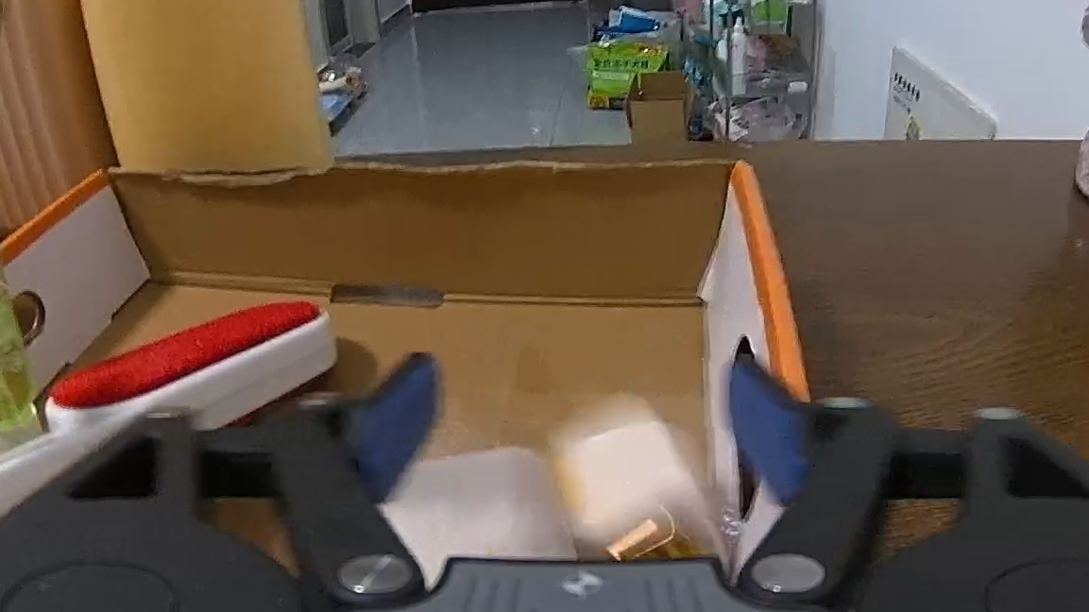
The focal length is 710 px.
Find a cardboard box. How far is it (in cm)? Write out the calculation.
Pixel: (658, 102)
Edges: (626, 107), (689, 107)
Span in pixels = 689 − 626 = 63 px
Physical span ≈ 18.4 cm
Depth = focal length × physical span / span in pixels = 710 × 18.4 / 63 = 207.4 cm
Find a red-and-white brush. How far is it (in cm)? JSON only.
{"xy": [217, 370], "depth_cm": 20.4}
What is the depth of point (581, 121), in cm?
273.4
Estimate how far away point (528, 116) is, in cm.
279.8
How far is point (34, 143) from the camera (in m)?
0.341
